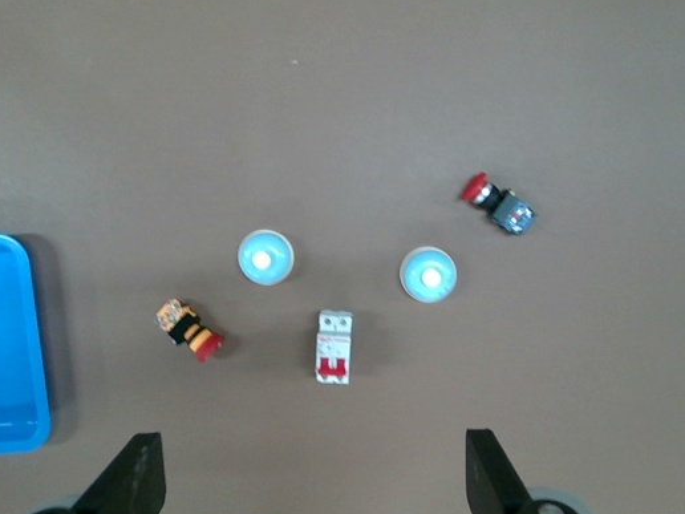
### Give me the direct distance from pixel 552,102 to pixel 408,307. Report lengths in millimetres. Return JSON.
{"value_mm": 287}

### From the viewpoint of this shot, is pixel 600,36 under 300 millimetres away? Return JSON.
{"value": false}

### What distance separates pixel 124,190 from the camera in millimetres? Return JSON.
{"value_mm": 609}

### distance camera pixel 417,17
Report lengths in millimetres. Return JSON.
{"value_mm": 575}

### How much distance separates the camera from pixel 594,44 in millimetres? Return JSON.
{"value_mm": 570}

